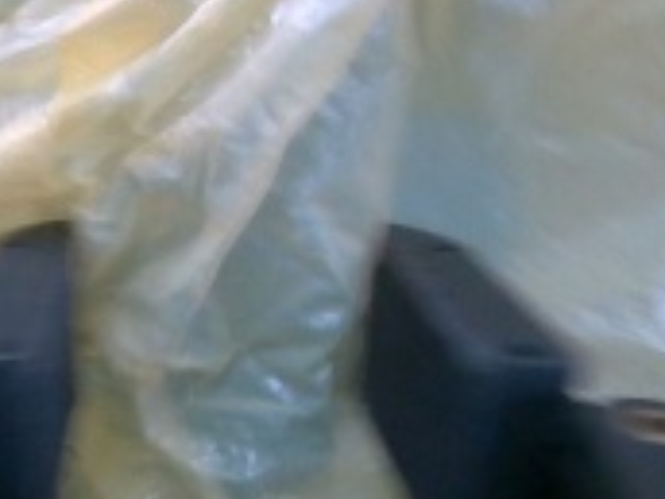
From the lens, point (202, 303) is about 100 mm away.
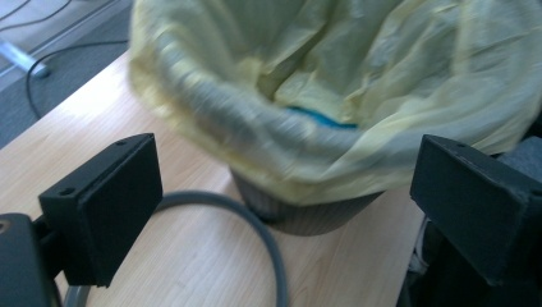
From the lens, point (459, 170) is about 75 mm away.
